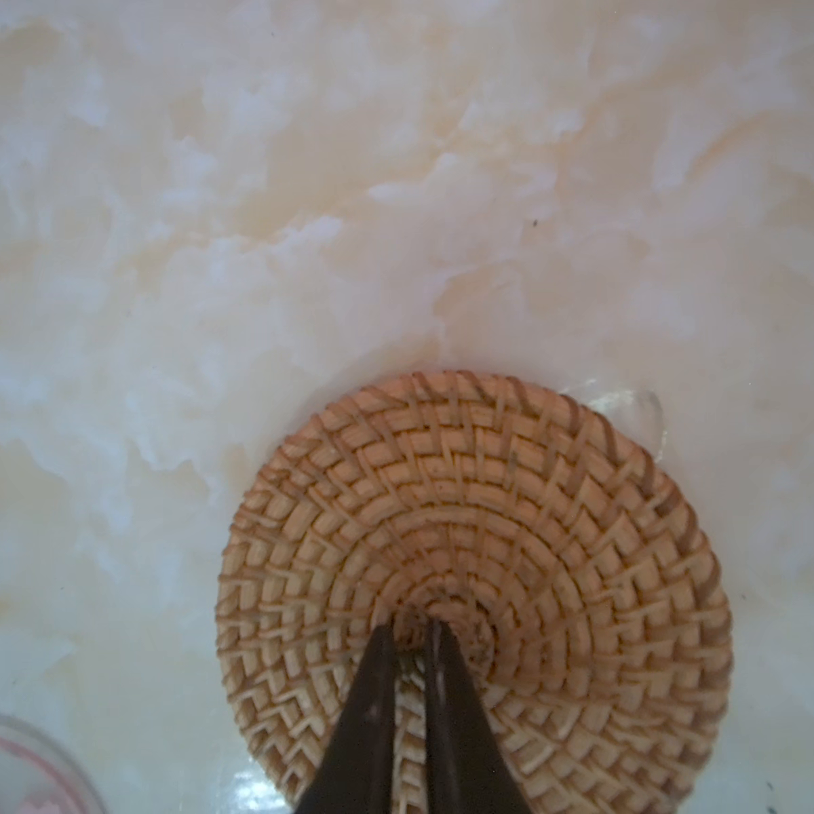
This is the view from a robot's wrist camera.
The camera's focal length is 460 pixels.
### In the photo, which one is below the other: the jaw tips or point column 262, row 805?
Point column 262, row 805

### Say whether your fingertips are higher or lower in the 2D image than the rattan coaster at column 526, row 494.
Lower

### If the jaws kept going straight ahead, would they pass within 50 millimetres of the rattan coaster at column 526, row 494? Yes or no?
Yes

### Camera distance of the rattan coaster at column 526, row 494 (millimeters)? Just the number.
92

